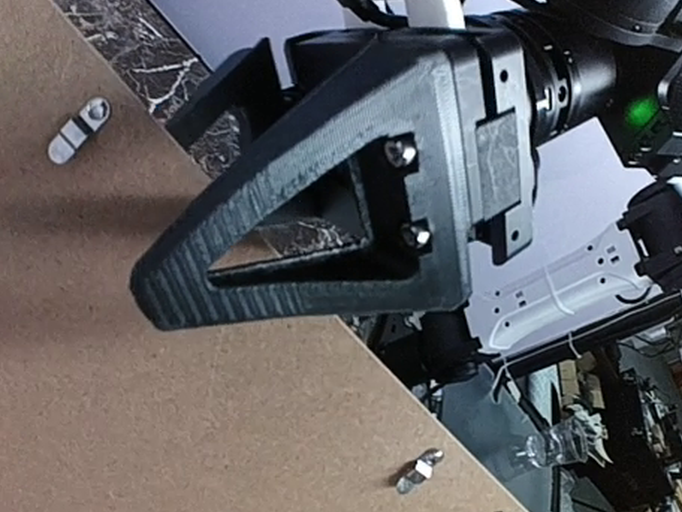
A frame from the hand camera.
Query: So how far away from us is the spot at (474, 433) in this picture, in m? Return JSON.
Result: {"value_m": 0.728}
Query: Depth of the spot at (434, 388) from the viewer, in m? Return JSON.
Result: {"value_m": 0.648}
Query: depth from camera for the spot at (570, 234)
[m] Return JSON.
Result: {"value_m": 0.674}
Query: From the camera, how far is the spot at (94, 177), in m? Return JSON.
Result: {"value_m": 0.135}
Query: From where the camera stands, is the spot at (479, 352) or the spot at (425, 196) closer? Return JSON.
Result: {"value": "spot at (425, 196)"}
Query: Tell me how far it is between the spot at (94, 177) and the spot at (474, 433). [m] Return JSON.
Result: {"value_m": 0.714}
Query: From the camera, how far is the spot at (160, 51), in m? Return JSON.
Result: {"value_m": 0.574}
